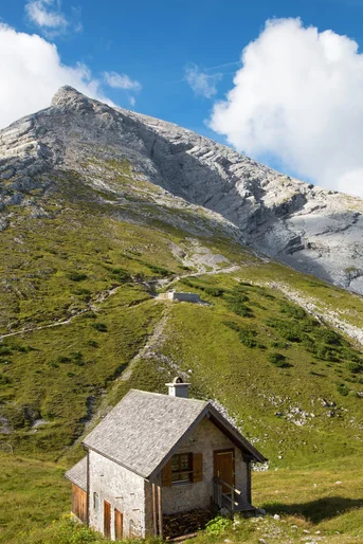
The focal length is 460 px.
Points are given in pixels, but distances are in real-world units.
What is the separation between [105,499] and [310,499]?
1322 cm

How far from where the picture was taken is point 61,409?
5343 centimetres

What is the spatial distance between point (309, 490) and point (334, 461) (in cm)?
1456

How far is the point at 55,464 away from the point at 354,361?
49.9 meters

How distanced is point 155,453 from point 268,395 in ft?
124

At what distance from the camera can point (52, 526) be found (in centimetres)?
2907

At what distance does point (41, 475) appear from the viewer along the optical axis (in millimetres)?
39550

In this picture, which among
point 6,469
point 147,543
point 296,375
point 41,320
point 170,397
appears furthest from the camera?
point 41,320

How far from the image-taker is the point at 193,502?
80.2 ft

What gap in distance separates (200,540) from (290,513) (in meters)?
6.84

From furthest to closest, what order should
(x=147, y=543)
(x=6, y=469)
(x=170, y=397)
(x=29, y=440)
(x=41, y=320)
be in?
(x=41, y=320), (x=29, y=440), (x=6, y=469), (x=170, y=397), (x=147, y=543)

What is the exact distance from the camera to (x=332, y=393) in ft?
197

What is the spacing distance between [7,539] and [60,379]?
107 feet

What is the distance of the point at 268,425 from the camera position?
172 ft

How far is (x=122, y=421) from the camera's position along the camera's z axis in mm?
29217

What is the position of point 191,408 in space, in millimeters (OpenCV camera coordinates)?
(529, 7555, 25349)

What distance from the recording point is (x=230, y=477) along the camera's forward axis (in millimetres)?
25750

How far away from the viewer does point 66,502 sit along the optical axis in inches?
1336

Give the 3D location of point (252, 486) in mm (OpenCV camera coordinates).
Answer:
(5858, 17754, 37578)

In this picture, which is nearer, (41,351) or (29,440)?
(29,440)

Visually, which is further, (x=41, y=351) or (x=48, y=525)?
(x=41, y=351)

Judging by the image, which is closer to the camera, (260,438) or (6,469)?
(6,469)

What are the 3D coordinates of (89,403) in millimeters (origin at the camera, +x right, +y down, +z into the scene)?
(-11010, 15852, 55103)
